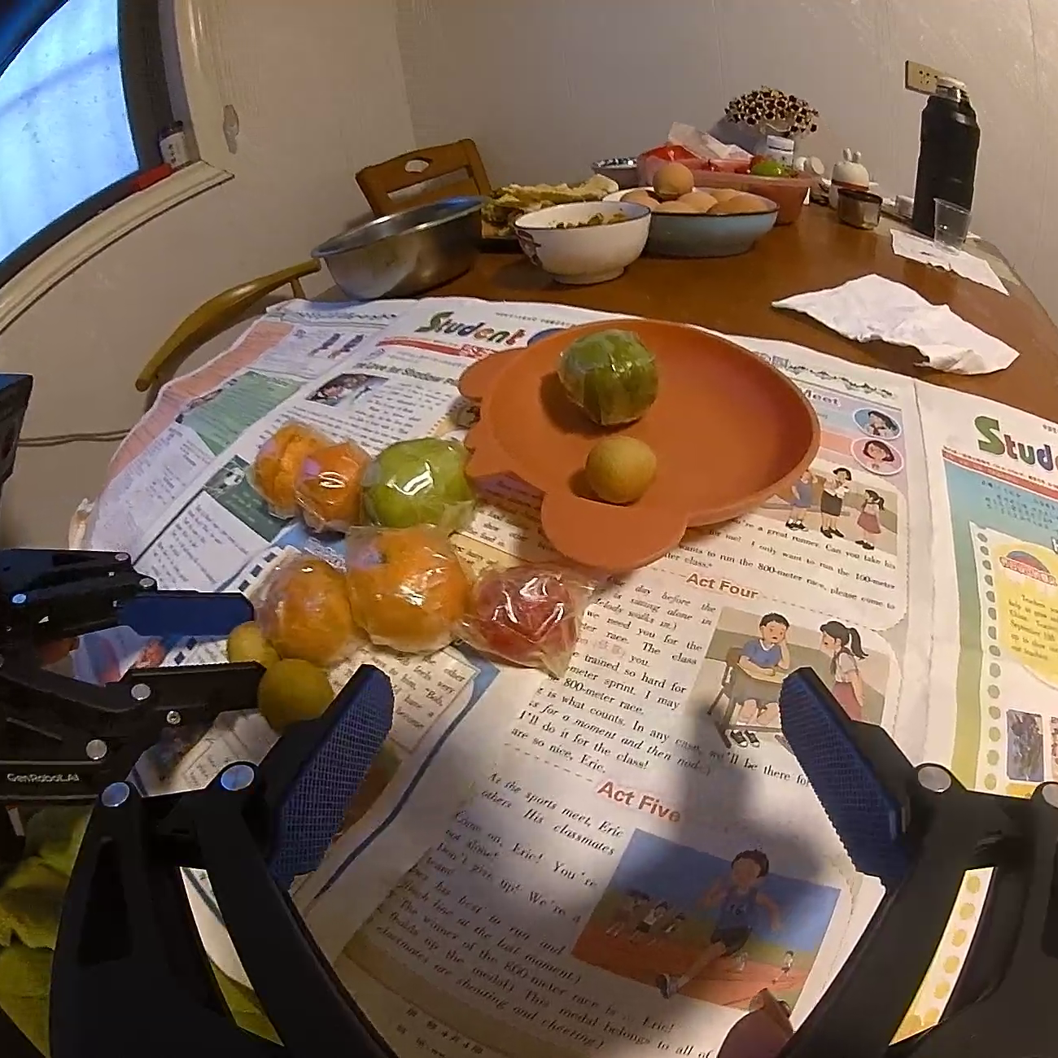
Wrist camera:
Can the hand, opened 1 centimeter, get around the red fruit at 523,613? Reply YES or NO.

NO

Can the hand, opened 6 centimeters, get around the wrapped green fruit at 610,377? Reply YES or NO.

YES

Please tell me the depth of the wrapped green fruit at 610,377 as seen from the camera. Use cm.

20.5 centimeters

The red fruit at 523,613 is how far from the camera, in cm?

14.2 centimeters

